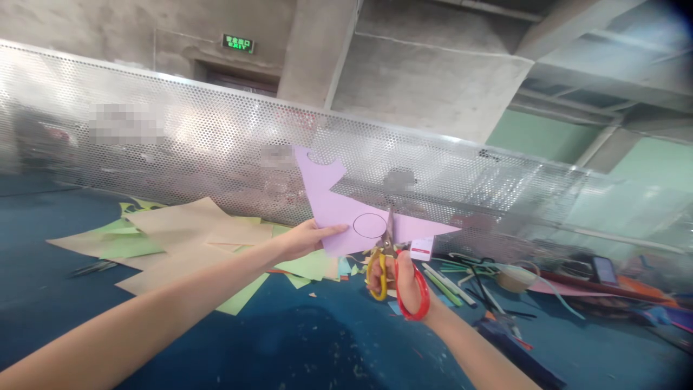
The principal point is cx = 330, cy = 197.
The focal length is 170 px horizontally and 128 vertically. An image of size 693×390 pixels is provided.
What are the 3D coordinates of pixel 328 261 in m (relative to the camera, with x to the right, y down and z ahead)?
(-0.006, 0.212, 0.427)

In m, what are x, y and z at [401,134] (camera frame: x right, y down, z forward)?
(0.370, -0.437, 0.896)

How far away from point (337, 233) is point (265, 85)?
2.518 m

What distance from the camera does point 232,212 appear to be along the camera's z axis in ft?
1.963

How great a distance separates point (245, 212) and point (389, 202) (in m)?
0.811

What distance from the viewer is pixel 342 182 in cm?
98.5

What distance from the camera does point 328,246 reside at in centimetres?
27.7

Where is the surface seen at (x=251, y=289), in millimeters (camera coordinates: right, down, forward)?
(-143, 220, 308)

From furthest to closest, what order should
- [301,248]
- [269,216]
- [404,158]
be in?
[404,158] → [269,216] → [301,248]

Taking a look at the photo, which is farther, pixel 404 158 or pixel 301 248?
pixel 404 158

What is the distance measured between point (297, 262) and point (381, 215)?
251 mm

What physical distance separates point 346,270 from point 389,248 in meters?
0.198

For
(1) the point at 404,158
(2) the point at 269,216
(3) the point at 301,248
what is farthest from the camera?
(1) the point at 404,158

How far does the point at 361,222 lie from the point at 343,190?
714 millimetres

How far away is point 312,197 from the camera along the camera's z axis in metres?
0.304

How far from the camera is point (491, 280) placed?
0.527 metres

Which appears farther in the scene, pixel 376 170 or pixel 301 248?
pixel 376 170

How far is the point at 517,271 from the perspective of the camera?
0.481 m

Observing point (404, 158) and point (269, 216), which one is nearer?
point (269, 216)

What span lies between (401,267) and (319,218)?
15.0 cm

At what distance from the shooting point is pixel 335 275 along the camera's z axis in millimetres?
386

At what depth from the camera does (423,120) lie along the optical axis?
1.947 metres

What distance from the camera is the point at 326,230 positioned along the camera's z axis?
0.272m
